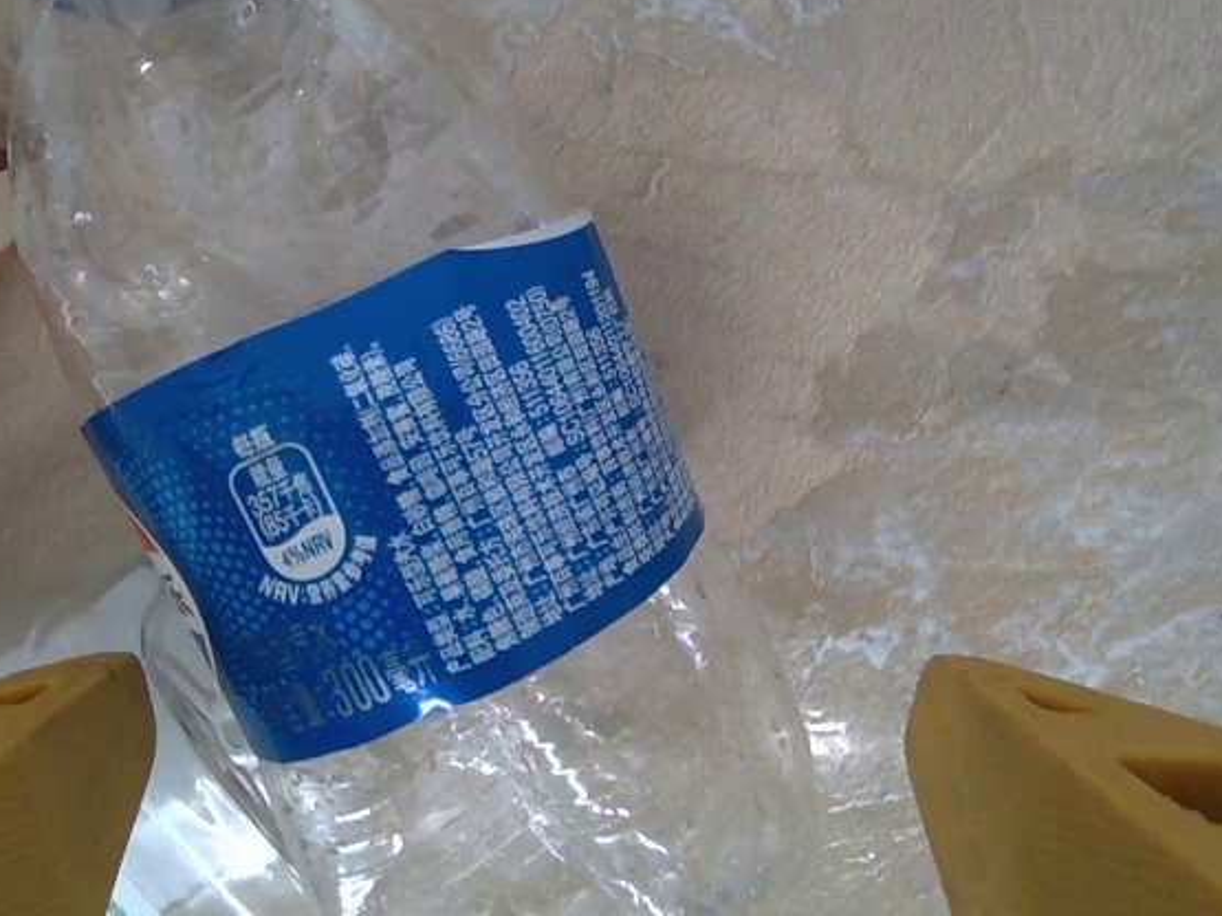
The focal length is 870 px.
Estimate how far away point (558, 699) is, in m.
0.09
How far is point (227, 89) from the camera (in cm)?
9.0
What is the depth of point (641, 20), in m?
0.11
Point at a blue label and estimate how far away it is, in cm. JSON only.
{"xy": [408, 492], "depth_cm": 8.3}
